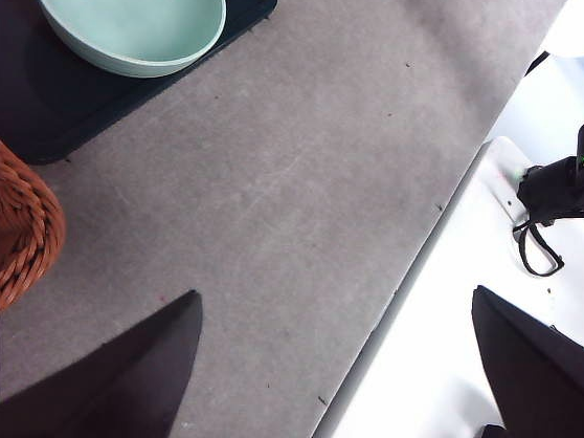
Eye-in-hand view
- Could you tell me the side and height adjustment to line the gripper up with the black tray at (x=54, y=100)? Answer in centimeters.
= 19.0 to the left, then 1.4 up
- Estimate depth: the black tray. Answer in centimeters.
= 31.8
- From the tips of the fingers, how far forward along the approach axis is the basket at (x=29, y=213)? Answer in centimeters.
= 12.0
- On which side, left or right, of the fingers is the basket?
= left
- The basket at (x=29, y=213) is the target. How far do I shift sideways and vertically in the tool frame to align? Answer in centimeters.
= 15.9 to the left, then 2.8 down
